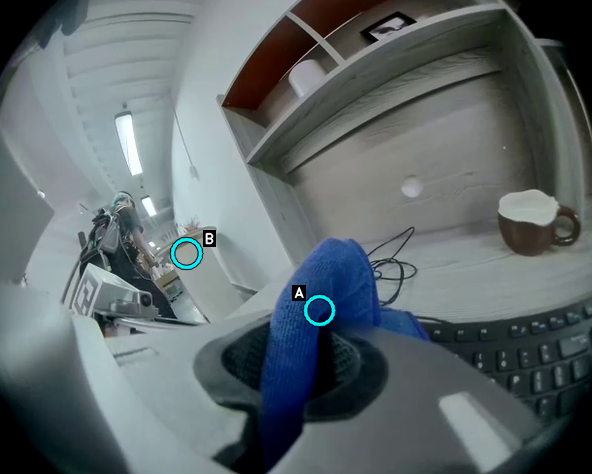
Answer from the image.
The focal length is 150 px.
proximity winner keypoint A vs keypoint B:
keypoint A
